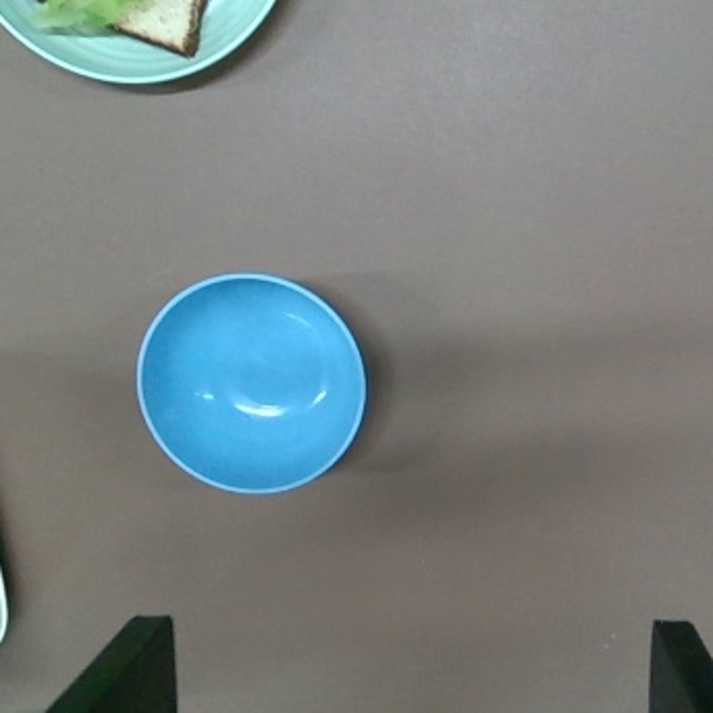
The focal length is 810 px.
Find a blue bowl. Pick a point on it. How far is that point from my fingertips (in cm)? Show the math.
Where the fingertips would meet: at (417, 638), depth ≈ 16.4 cm
Blue bowl: at (250, 366), depth ≈ 50.7 cm
Ahead = object depth − fingertip depth = 50.7 − 16.4 = 34.3 cm
Right of the fingertips ≈ -12.6 cm
Down from the fingertips ≈ -4.1 cm
Total distance = √(ahead² + right² + down²) = √(34.3² + (-12.6)² + (-4.1)²) = 36.8 cm
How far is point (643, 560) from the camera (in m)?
0.553
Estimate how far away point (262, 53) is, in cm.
48.7
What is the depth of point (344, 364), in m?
0.501
